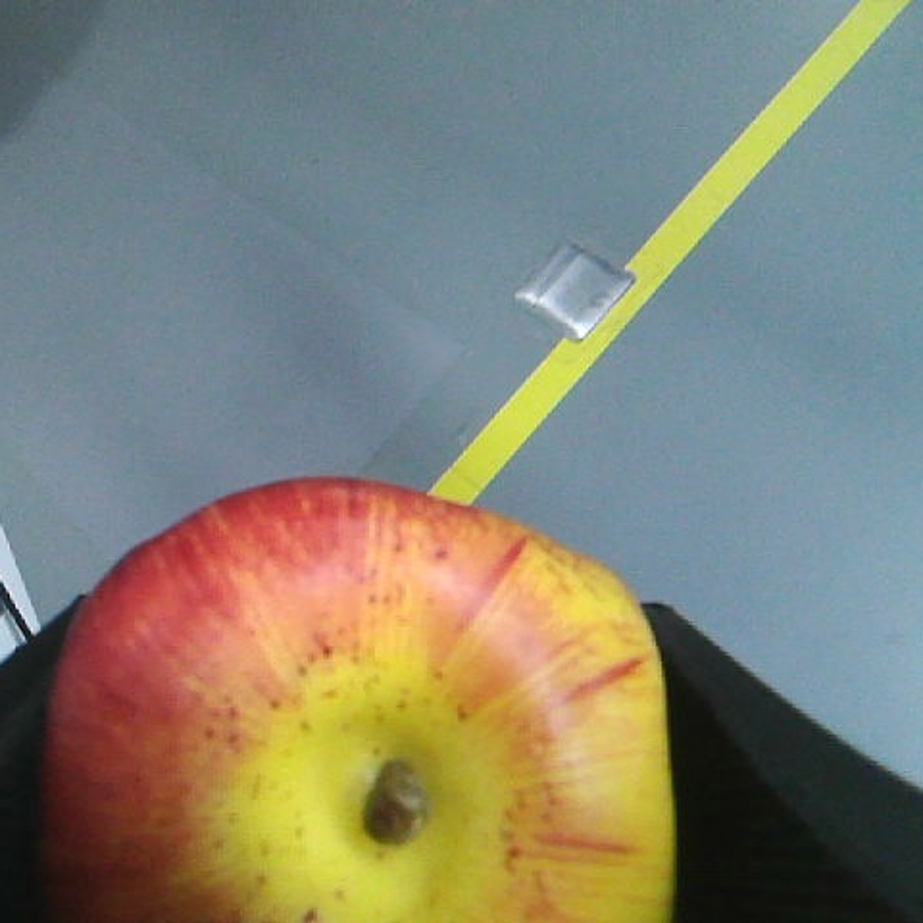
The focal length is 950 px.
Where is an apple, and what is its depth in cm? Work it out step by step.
Location: (349, 700)
Edge pixels: (50, 700), (662, 700)
Apparent span = 662 − 50 = 612 px
Actual span ≈ 6.1 cm
Depth = focal length × actual span ÷ apparent span = 950 × 6.1 ÷ 612 = 9.5 cm
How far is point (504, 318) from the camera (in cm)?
128.1
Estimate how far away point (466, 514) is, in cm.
10.3
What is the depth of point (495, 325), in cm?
128.2
